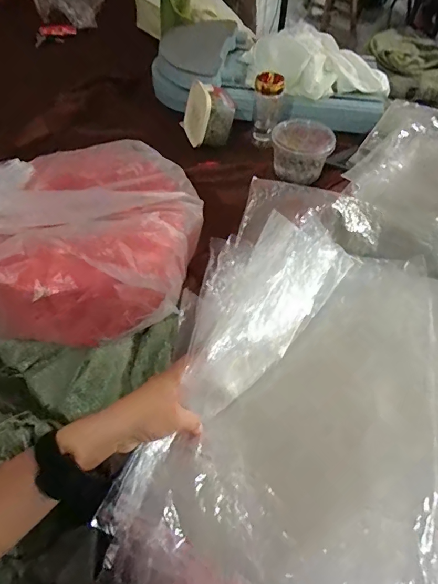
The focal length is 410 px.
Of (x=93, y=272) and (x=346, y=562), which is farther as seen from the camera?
(x=93, y=272)

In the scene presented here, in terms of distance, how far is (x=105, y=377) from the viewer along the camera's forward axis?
1.566 ft

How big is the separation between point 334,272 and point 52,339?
0.366m

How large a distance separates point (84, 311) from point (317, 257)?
0.286 meters

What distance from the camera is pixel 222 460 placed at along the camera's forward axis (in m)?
0.418

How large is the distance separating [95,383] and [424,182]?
64.4 centimetres

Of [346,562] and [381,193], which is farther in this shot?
[381,193]

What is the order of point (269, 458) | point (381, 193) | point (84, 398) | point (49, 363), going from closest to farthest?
point (269, 458), point (84, 398), point (49, 363), point (381, 193)

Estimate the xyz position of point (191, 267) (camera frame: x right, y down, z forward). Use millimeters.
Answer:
(-42, -38, 634)

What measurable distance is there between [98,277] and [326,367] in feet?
0.908

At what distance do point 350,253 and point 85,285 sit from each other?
12.88 inches

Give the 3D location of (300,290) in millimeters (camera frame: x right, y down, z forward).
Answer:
(95, -2, 479)

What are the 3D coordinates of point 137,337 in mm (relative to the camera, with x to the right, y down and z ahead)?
(-103, 58, 521)

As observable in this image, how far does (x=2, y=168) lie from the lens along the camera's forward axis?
46.0 cm

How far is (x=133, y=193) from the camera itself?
0.535 metres

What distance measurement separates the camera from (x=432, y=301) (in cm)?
46.9

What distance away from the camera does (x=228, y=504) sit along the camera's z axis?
15.32 inches

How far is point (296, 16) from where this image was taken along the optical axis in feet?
7.715

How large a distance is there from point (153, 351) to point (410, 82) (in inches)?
87.17

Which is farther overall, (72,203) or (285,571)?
(72,203)

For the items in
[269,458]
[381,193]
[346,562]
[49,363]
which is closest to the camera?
[346,562]

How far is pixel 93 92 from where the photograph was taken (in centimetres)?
85.5

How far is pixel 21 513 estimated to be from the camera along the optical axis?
0.375m
